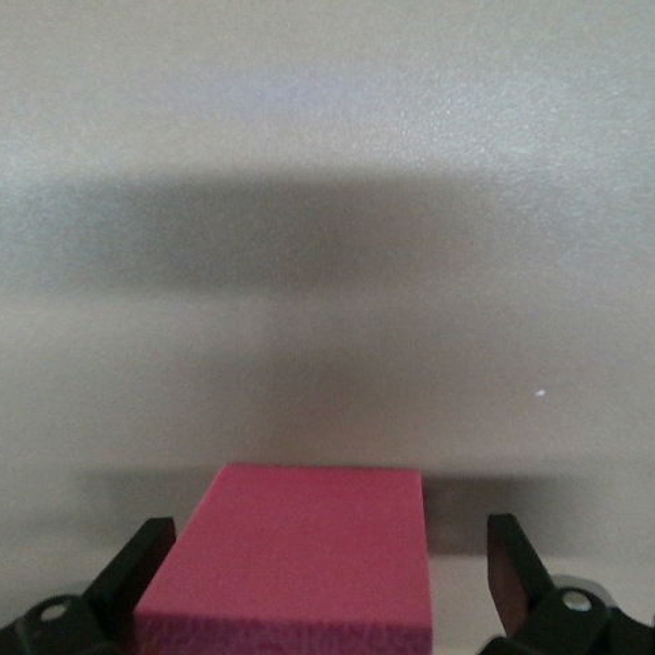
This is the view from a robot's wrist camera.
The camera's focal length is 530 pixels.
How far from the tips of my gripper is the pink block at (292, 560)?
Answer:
47 millimetres.
